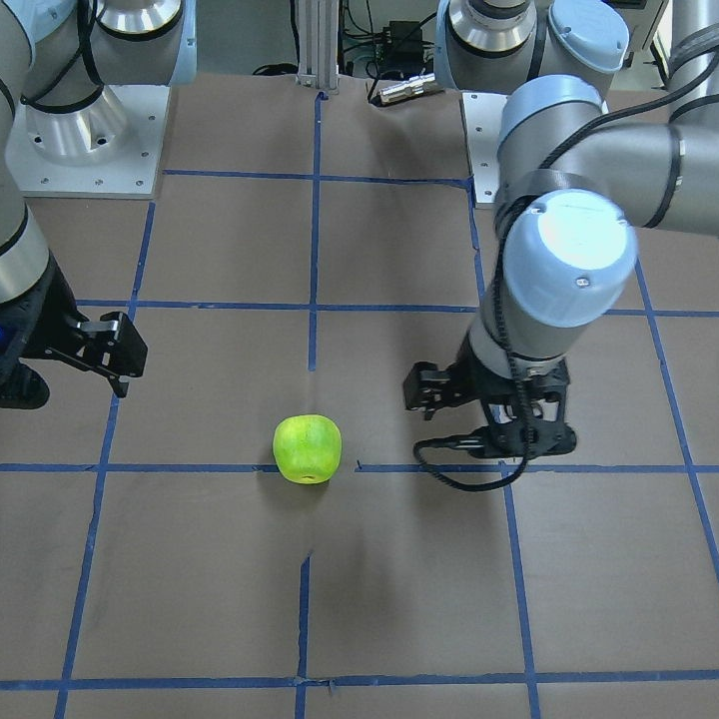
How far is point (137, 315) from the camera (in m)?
0.952
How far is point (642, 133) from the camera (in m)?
0.519
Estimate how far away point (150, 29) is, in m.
0.883
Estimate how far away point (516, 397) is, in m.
0.912
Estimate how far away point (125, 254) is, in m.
1.000
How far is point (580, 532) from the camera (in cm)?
82.9
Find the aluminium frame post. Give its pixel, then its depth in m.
(319, 21), 1.090 m
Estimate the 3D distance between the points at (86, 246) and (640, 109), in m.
0.777
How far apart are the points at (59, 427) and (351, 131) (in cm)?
65.1
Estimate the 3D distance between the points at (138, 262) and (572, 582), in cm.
71.6
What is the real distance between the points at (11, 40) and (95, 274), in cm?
31.2
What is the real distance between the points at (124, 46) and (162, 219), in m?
0.239
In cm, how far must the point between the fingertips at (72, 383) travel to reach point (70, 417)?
26.9
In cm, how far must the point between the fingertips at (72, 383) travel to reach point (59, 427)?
27.1
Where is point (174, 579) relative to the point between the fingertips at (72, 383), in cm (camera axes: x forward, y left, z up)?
15.2, -5.0, -22.3
